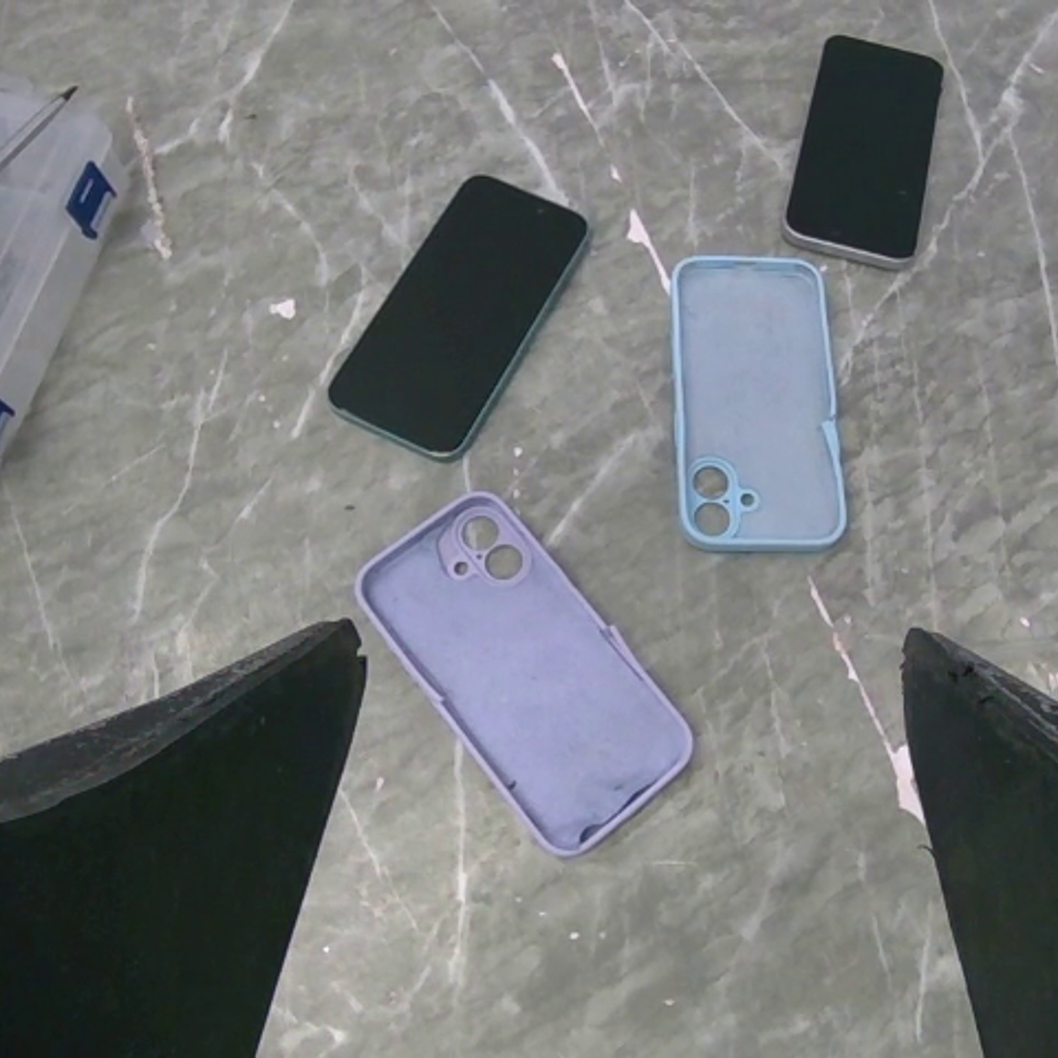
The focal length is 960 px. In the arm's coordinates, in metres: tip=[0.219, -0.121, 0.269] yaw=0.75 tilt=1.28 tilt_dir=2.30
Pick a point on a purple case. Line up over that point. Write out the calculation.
Purple case: pixel (554, 706)
Spot straight below the gripper: (595, 814)
Error right in the image ~ -0.019 m
Error up in the image ~ 0.043 m
Image right, in the arm's axes = (cos(yaw), sin(yaw)) = (cos(0.75), sin(0.75)) = (0.732, 0.682)
Image up, in the arm's axes = (-sin(yaw), cos(yaw)) = (-0.682, 0.732)
Move = error right * image right + error up * image up = -0.019 * (0.732, 0.682) + 0.043 * (-0.682, 0.732) = (-0.043, 0.019) m
Target = tip + move = (0.219, -0.121) + (-0.043, 0.019) = (0.176, -0.102) m
Distance to move = sqrt((-0.043)**2 + 0.019**2) = 0.047 m
Already lined up (within 0.02 m)? 0.047 >= 0.02, so no
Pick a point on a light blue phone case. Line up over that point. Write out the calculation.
Light blue phone case: pixel (754, 375)
Spot straight below the gripper: (595, 814)
Error right in the image ~ 0.068 m
Error up in the image ~ 0.205 m
Image right, in the arm's axes = (cos(yaw), sin(yaw)) = (cos(0.75), sin(0.75)) = (0.732, 0.682)
Image up, in the arm's axes = (-sin(yaw), cos(yaw)) = (-0.682, 0.732)
Move = error right * image right + error up * image up = 0.068 * (0.732, 0.682) + 0.205 * (-0.682, 0.732) = (-0.090, 0.196) m
Target = tip + move = (0.219, -0.121) + (-0.090, 0.196) = (0.129, 0.075) m
Distance to move = sqrt((-0.090)**2 + 0.196**2) = 0.216 m
Already lined up (within 0.02 m)? 0.216 >= 0.02, so no
